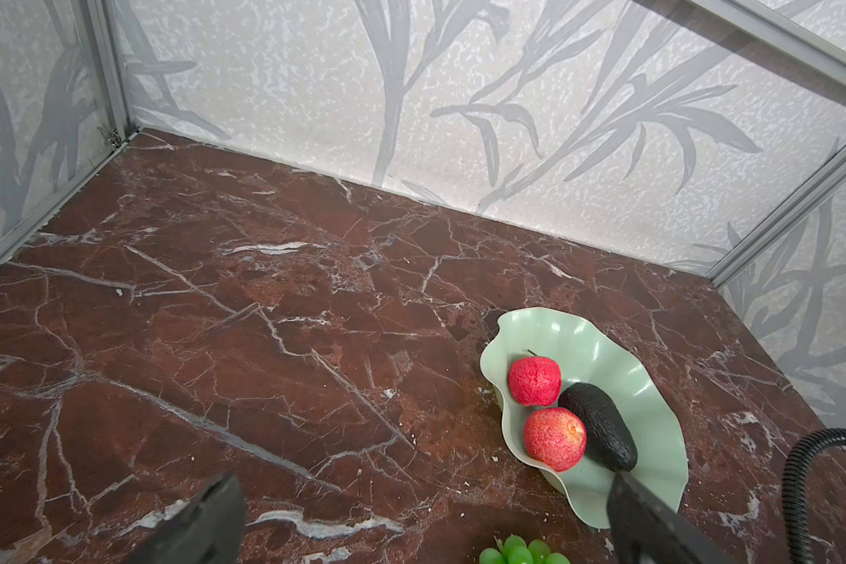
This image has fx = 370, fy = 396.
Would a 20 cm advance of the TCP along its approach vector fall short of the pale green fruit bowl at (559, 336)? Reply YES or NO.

YES

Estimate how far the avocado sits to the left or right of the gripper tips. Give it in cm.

19.3 cm to the right

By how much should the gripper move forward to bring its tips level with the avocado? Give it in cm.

20.4 cm

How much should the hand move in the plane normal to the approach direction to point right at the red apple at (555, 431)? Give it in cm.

13.1 cm to the right, 19.0 cm down

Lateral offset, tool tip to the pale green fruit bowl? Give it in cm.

17.5 cm to the right

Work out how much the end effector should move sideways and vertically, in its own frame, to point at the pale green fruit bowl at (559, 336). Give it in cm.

17.5 cm to the right, 17.3 cm down

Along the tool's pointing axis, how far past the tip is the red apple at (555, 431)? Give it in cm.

19.7 cm

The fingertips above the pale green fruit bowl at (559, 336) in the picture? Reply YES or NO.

NO

